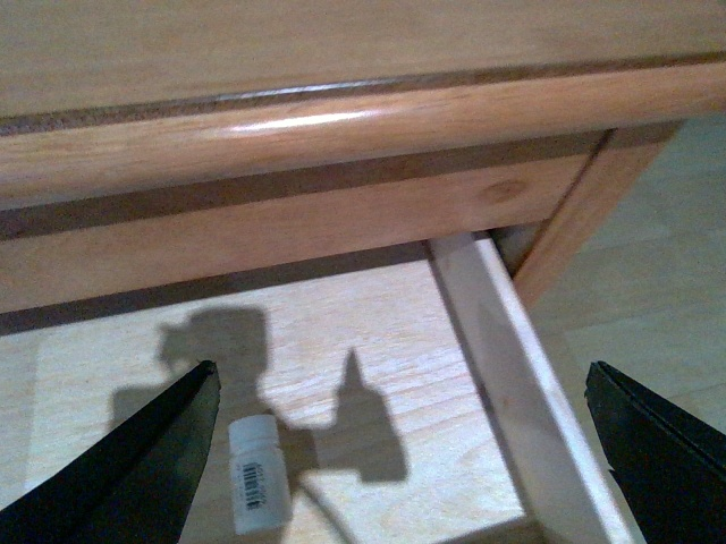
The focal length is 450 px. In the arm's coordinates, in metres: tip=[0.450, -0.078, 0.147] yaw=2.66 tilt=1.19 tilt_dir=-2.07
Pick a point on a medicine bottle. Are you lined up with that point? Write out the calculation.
Medicine bottle: pixel (259, 473)
Spot straight below the gripper: (362, 529)
Error right in the picture ≈ -0.055 m
Error up in the picture ≈ 0.020 m
Picture right, in the arm's axes = (cos(yaw), sin(yaw)) = (cos(2.66), sin(2.66)) = (-0.886, 0.463)
Picture up, in the arm's axes = (-sin(yaw), cos(yaw)) = (-0.463, -0.886)
Move = error right · picture right + error up · picture up = -0.055 · (-0.886, 0.463) + 0.020 · (-0.463, -0.886) = (0.039, -0.043) m
Goal = tip + move = (0.450, -0.078) + (0.039, -0.043) = (0.489, -0.121) m
Length of the move = √(0.039² + (-0.043)²) = 0.058 m
Lined up (within 0.02 m)? 0.058 ≥ 0.02, so no
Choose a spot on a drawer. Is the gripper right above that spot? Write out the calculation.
Drawer: pixel (498, 363)
Spot straight below the gripper: (362, 529)
Error right in the picture ≈ 0.080 m
Error up in the picture ≈ 0.084 m
Picture right, in the arm's axes = (cos(yaw), sin(yaw)) = (cos(2.66), sin(2.66)) = (-0.886, 0.463)
Picture up, in the arm's axes = (-sin(yaw), cos(yaw)) = (-0.463, -0.886)
Move = error right · picture right + error up · picture up = 0.080 · (-0.886, 0.463) + 0.084 · (-0.463, -0.886) = (-0.110, -0.037) m
Goal = tip + move = (0.450, -0.078) + (-0.110, -0.037) = (0.340, -0.115) m
Length of the move = √((-0.110)² + (-0.037)²) = 0.116 m
Lined up (within 0.02 m)? 0.116 ≥ 0.02, so no
